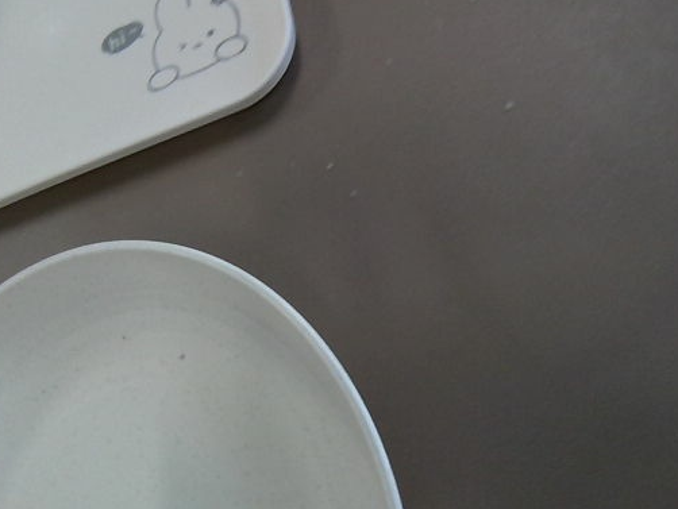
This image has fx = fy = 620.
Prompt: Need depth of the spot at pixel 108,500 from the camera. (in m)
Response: 0.216 m

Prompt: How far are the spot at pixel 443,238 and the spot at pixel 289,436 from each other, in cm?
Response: 10.4 cm

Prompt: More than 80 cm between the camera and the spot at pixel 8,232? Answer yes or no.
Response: no

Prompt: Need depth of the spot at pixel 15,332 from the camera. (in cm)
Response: 22.1 cm

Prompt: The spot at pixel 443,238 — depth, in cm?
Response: 25.4 cm

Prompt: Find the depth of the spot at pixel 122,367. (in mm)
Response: 222 mm

